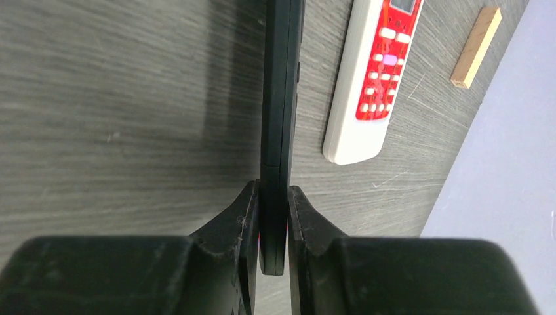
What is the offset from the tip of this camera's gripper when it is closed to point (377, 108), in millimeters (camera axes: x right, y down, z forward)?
(68, -50, 36)

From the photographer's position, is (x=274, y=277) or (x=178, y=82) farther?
(x=274, y=277)

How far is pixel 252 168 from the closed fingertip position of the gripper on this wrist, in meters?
0.017

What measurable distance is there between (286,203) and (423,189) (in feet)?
1.065

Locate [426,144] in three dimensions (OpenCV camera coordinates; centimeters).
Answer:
(16.8, -1.6, 32.3)

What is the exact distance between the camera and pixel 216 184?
14.2cm

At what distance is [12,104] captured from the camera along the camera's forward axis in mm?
81

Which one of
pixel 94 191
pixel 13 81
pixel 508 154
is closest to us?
pixel 13 81

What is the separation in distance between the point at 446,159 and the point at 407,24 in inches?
11.56

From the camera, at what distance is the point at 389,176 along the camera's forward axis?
0.285m

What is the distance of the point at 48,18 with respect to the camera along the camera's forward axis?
0.262 ft

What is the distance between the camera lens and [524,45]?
412mm

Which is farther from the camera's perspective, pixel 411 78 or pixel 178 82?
pixel 411 78

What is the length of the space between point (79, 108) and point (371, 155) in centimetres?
17.8

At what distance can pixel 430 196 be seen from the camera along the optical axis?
1.358ft

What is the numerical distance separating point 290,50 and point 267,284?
169 mm

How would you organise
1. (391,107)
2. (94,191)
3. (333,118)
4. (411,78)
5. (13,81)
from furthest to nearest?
(411,78) > (391,107) > (333,118) > (94,191) > (13,81)

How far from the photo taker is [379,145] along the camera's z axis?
21.0 centimetres

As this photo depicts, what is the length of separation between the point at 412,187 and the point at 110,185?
1.078 ft

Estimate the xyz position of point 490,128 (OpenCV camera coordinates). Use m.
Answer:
(0.323, -0.045, 0.431)

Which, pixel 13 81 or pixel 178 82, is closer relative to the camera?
pixel 13 81

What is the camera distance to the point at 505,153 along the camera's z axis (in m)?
0.418

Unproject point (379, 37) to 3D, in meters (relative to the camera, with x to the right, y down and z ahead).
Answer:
(0.057, -0.069, 0.160)

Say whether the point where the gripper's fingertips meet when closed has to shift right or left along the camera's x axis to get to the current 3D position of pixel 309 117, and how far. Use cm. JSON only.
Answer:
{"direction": "right", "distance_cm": 2.1}

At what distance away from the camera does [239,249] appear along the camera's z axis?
0.226ft

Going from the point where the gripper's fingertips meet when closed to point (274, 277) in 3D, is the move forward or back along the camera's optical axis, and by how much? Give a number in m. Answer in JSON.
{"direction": "forward", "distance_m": 0.059}

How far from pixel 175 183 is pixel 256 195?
1.46 inches
